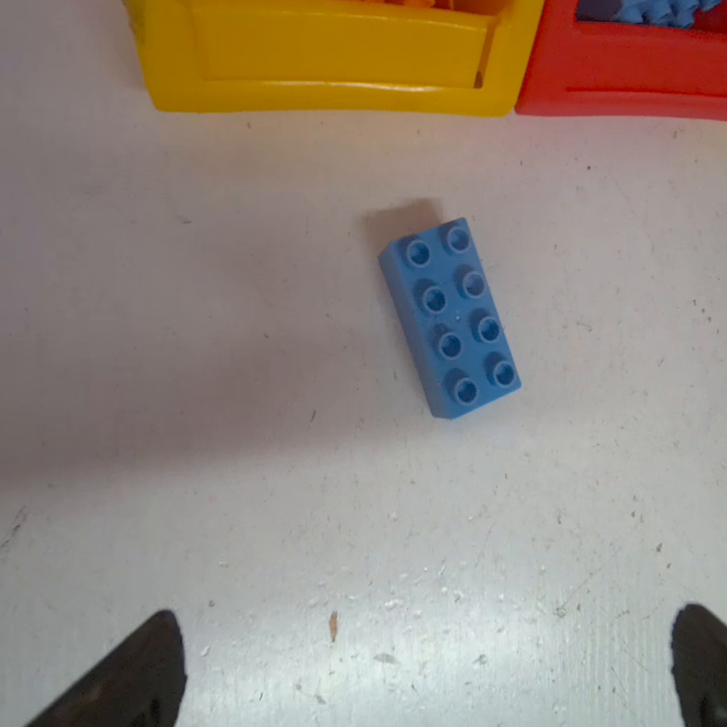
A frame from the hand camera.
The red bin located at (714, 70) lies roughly 8.7 inches from the fingertips.
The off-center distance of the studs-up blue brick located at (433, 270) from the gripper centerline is 0.2 inches to the right.
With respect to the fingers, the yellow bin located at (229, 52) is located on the left.
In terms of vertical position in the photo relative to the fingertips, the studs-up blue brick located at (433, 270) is further up.
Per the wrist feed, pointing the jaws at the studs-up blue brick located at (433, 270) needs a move up.
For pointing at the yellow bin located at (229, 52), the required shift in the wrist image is up.
